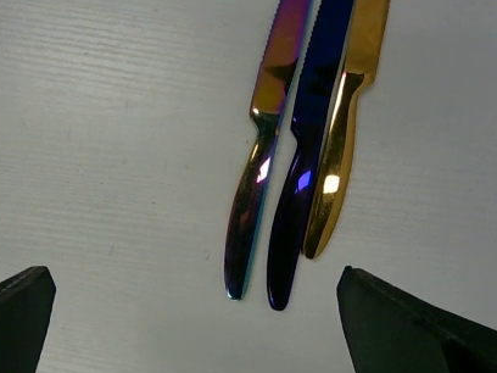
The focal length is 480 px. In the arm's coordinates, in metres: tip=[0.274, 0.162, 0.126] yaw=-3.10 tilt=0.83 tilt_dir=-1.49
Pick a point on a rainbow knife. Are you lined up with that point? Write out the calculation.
Rainbow knife: at (275, 128)
Spot straight below the gripper: (207, 242)
Gap right in the picture: about 0.039 m
Gap up in the picture: about 0.063 m
Picture right, in the arm's axes = (cos(yaw), sin(yaw)) = (cos(-3.10), sin(-3.10)) = (-0.999, -0.042)
Picture up, in the arm's axes = (-sin(yaw), cos(yaw)) = (0.042, -0.999)
Move = gap right * picture right + gap up * picture up = 0.039 * (-0.999, -0.042) + 0.063 * (0.042, -0.999) = (-0.036, -0.065) m
Goal = tip + move = (0.274, 0.162) + (-0.036, -0.065) = (0.238, 0.097) m
Length of the move = sqrt((-0.036)^2 + (-0.065)^2) = 0.074 m
Lined up (within 0.02 m)? 0.074 >= 0.02, so no
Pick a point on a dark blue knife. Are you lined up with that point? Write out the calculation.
Dark blue knife: at (317, 140)
Spot straight below the gripper: (207, 242)
Gap right in the picture: about 0.060 m
Gap up in the picture: about 0.057 m
Picture right, in the arm's axes = (cos(yaw), sin(yaw)) = (cos(-3.10), sin(-3.10)) = (-0.999, -0.042)
Picture up, in the arm's axes = (-sin(yaw), cos(yaw)) = (0.042, -0.999)
Move = gap right * picture right + gap up * picture up = 0.060 * (-0.999, -0.042) + 0.057 * (0.042, -0.999) = (-0.058, -0.059) m
Goal = tip + move = (0.274, 0.162) + (-0.058, -0.059) = (0.216, 0.103) m
Length of the move = sqrt((-0.058)^2 + (-0.059)^2) = 0.083 m
Lined up (within 0.02 m)? 0.083 >= 0.02, so no
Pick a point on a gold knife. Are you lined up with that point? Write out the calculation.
Gold knife: at (357, 92)
Spot straight below the gripper: (207, 242)
Gap right in the picture: about 0.083 m
Gap up in the picture: about 0.083 m
Picture right, in the arm's axes = (cos(yaw), sin(yaw)) = (cos(-3.10), sin(-3.10)) = (-0.999, -0.042)
Picture up, in the arm's axes = (-sin(yaw), cos(yaw)) = (0.042, -0.999)
Move = gap right * picture right + gap up * picture up = 0.083 * (-0.999, -0.042) + 0.083 * (0.042, -0.999) = (-0.079, -0.086) m
Goal = tip + move = (0.274, 0.162) + (-0.079, -0.086) = (0.195, 0.076) m
Length of the move = sqrt((-0.079)^2 + (-0.086)^2) = 0.117 m
Lined up (within 0.02 m)? 0.117 >= 0.02, so no
